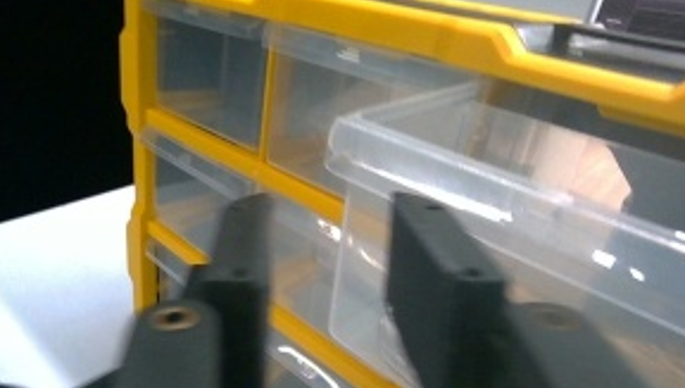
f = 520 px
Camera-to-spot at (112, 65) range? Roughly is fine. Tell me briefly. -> 1318 millimetres, roughly.
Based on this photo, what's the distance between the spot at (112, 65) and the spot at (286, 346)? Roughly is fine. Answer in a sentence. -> I'd say 1225 millimetres.
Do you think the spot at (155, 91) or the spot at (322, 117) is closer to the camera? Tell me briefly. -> Should be the spot at (322, 117).
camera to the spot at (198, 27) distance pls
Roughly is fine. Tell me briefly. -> Maybe 298 millimetres.
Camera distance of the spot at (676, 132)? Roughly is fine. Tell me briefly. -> Around 174 millimetres.
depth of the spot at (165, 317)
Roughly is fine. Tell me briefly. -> Close to 68 millimetres.
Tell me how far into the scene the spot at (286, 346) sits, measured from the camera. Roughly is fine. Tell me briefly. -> 329 millimetres.
